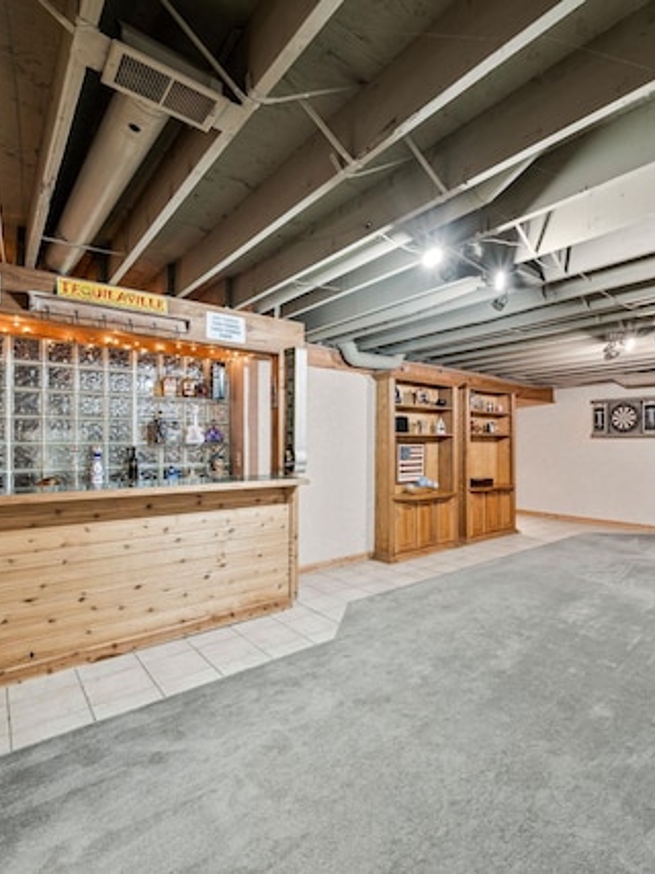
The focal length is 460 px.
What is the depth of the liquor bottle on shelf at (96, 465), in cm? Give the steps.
Edges: (97, 447), (97, 488)
Physical size ≈ 33.6 cm
Size in pixels = 488 - 447 = 41 px
Distance from the camera = focal length * physical size / size in pixels = 460 * 33.6 / 41 = 377.0 cm
